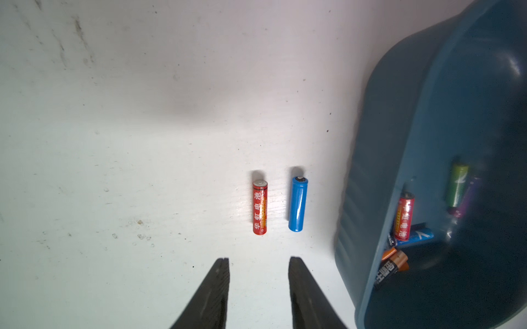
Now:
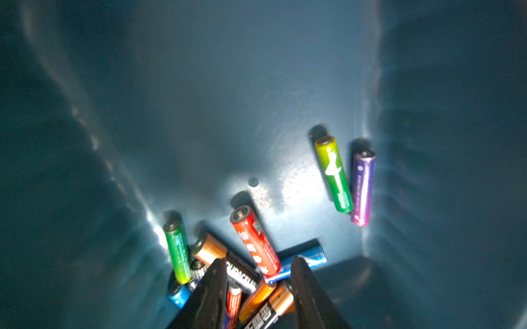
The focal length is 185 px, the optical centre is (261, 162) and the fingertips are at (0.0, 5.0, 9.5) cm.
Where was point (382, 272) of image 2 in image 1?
[456, 252]
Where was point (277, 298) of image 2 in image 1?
[397, 257]
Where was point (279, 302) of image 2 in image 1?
[399, 260]
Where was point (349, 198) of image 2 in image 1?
[460, 199]
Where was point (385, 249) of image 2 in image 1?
[463, 237]
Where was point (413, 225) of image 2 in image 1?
[488, 223]
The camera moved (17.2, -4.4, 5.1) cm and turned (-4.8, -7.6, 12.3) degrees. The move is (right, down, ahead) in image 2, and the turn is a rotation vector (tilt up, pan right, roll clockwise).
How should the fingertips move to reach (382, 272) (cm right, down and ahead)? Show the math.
In image 1: (456, 252)
Lens distortion: small
With the camera's turn undone = (456, 252) rotated by (4.8, 7.6, -12.3) degrees = (525, 196)
Disparity in x = 525 − 382 = 143 px
Pixels from centre = 525 − 261 = 264 px
Depth = (focal length × move right − pixels from centre × move ahead) / disparity = (185 × 17.2 − 264 × 5.1) / 143 = (3182 − 1346.4) / 143 = 1835.6 / 143 = 12.8 cm
Right of the camera ≈ 8.4 cm
Down from the camera ≈ 7.2 cm
From the fingertips = (right, down, depth) − fingertips = (8.4, 7.2, 12.8) − (0.0, 5.0, 9.5) = (8.4, 2.2, 3.3) cm
Between the fingers? no
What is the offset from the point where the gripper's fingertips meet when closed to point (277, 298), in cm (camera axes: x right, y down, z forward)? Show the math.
In image 1: (397, 257)
Lens distortion: small
With the camera's turn undone = (397, 257) rotated by (4.8, 7.6, -12.3) degrees = (451, 212)
Disparity in x = 451 − 277 = 174 px
Pixels from centre = 451 − 261 = 190 px
Depth = (focal length × move right − pixels from centre × move ahead) / disparity = (185 × 17.2 − 190 × 5.1) / 174 = (3182 − 969) / 174 = 2213 / 174 = 12.7 cm
Right of the camera ≈ 1.1 cm
Down from the camera ≈ 8.8 cm
From the fingertips = (right, down, depth) − fingertips = (1.1, 8.8, 12.7) − (0.0, 5.0, 9.5) = (1.1, 3.8, 3.2) cm
Between the fingers? no
